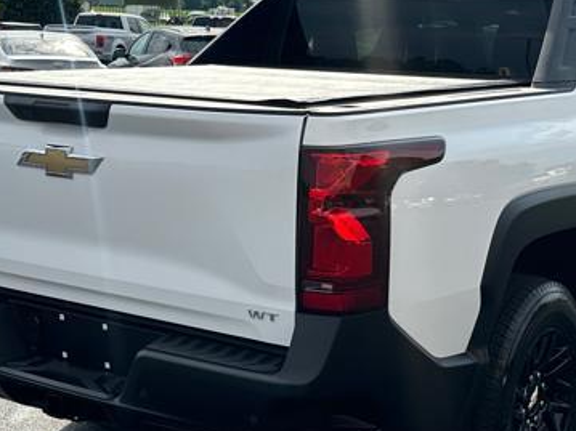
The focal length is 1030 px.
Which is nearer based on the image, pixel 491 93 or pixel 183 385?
pixel 183 385

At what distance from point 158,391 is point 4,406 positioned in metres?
1.99

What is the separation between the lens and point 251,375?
2.79 m

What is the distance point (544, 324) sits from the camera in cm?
349

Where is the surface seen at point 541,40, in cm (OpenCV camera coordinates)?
(106, -73, 422)

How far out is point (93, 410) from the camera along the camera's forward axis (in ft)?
10.3

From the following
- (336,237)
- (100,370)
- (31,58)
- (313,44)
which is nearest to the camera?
(336,237)

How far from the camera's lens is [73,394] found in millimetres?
3132

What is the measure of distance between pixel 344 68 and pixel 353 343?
7.70ft

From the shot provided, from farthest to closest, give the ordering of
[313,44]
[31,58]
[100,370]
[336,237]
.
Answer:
[31,58]
[313,44]
[100,370]
[336,237]

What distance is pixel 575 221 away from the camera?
3.54m

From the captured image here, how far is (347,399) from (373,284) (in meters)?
0.33

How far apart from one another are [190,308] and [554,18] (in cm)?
203

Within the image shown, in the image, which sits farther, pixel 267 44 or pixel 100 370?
pixel 267 44

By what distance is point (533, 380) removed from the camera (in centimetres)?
358

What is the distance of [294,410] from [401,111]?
2.92 ft

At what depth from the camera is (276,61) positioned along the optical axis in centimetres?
513

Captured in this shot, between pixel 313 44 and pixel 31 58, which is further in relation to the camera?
pixel 31 58

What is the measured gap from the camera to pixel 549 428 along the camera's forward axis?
3713 millimetres

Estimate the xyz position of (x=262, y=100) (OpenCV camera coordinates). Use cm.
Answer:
(-7, -33, 291)

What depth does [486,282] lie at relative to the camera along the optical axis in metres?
3.12

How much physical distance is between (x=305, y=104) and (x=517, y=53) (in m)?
1.80

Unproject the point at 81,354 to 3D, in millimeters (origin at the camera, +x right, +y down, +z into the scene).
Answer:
(-646, 436, 3261)
